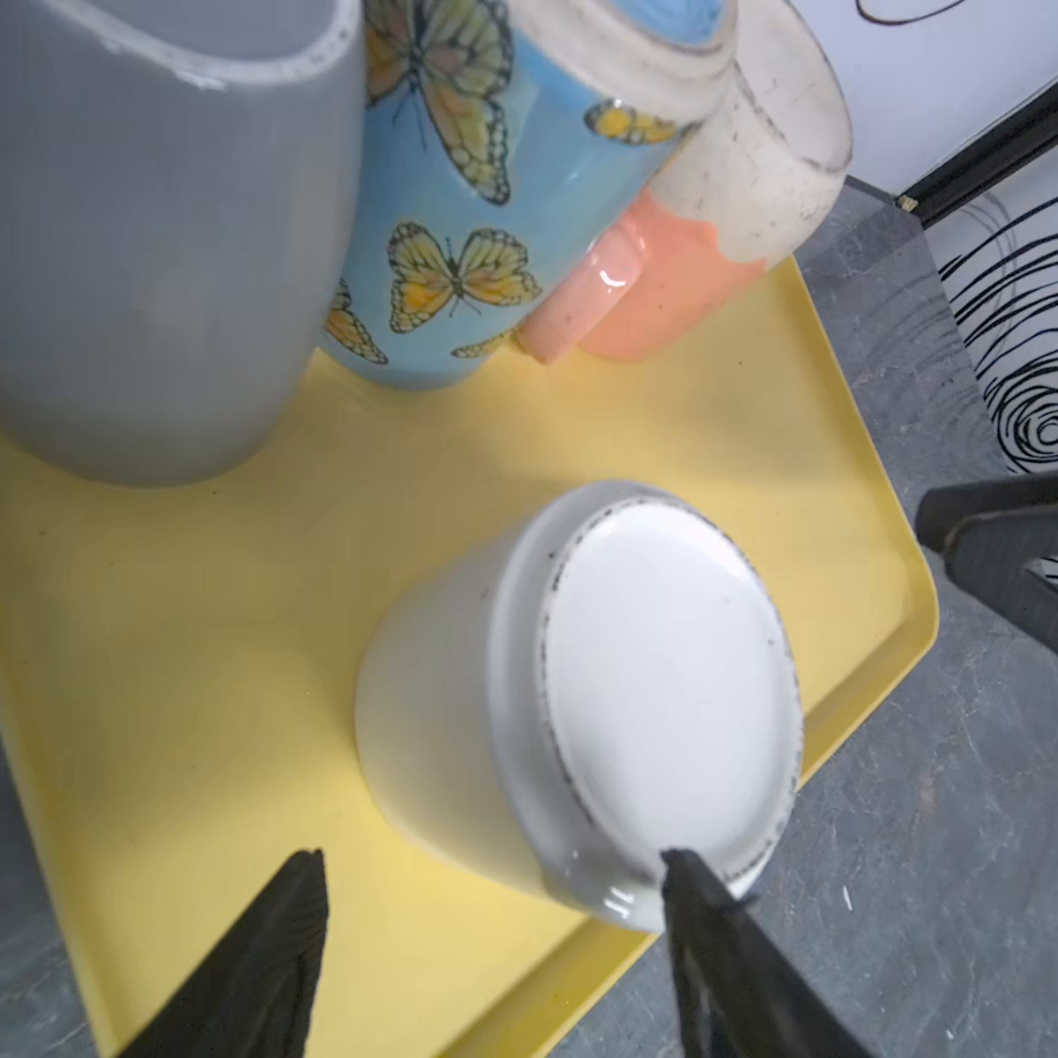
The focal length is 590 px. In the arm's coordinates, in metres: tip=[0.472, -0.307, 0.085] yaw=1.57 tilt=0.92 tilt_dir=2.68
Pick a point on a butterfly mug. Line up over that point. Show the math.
Butterfly mug: at (442, 182)
Going straight down, the gripper lands at: (347, 833)
Offset right in the picture ≈ -0.013 m, after correcting for the viewing angle (in raw pixels, the point is right of the landing spot)
Offset up in the picture ≈ 0.124 m
Picture right, in the arm's axes = (cos(yaw), sin(yaw)) = (cos(1.57), sin(1.57)) = (0.001, 1.000)
Picture up, in the arm's axes = (-sin(yaw), cos(yaw)) = (-1.000, 0.001)
Move = offset right × picture right + offset up × picture up = -0.013 × (0.001, 1.000) + 0.124 × (-1.000, 0.001) = (-0.124, -0.013) m
Goal = tip + move = (0.472, -0.307) + (-0.124, -0.013) = (0.348, -0.320) m
Length of the move = √((-0.124)² + (-0.013)²) = 0.125 m
Lined up to begin with (within 0.02 m)? 0.125 ≥ 0.02, so no
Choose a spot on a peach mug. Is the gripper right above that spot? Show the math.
Peach mug: at (689, 275)
Going straight down, the gripper lands at: (347, 833)
Offset right in the picture ≈ 0.091 m
Offset up in the picture ≈ 0.163 m
Picture right, in the arm's axes = (cos(yaw), sin(yaw)) = (cos(1.57), sin(1.57)) = (0.001, 1.000)
Picture up, in the arm's axes = (-sin(yaw), cos(yaw)) = (-1.000, 0.001)
Move = offset right × picture right + offset up × picture up = 0.091 × (0.001, 1.000) + 0.163 × (-1.000, 0.001) = (-0.163, 0.091) m
Goal = tip + move = (0.472, -0.307) + (-0.163, 0.091) = (0.309, -0.216) m
Length of the move = √((-0.163)² + 0.091²) = 0.187 m
Lined up (within 0.02 m)? 0.187 ≥ 0.02, so no
